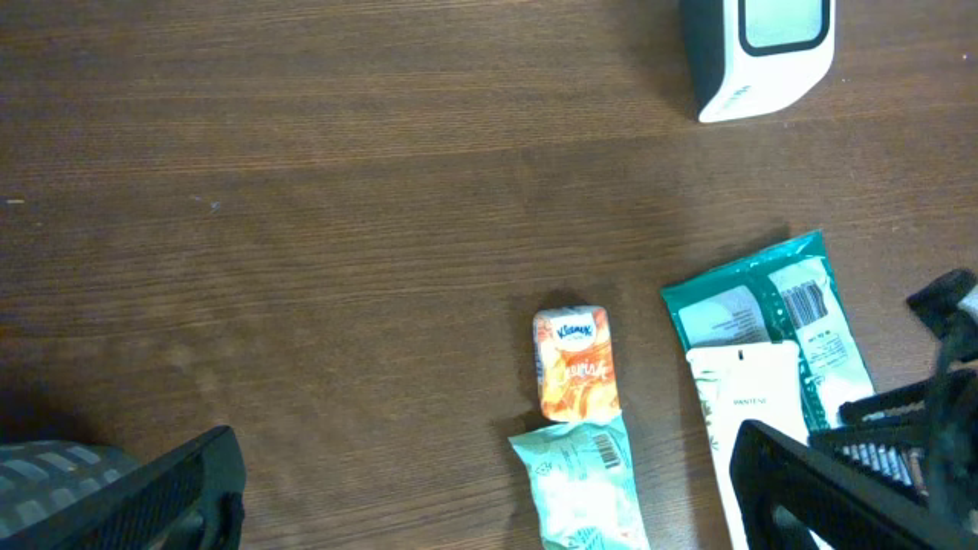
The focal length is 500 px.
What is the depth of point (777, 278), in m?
0.389
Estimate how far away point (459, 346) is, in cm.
36.6
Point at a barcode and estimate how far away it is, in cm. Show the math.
Position in the image: (803, 297)
Edges: (799, 287), (813, 320)
Size in pixels = √((813 - 799)² + (320 - 287)²) = 36 px
Physical size ≈ 2.8 cm
Depth = focal length × physical size / size in pixels = 500 × 2.8 / 36 = 38.9 cm
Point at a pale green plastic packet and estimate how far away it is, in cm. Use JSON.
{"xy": [766, 298], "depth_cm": 38.6}
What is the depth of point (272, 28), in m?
0.372
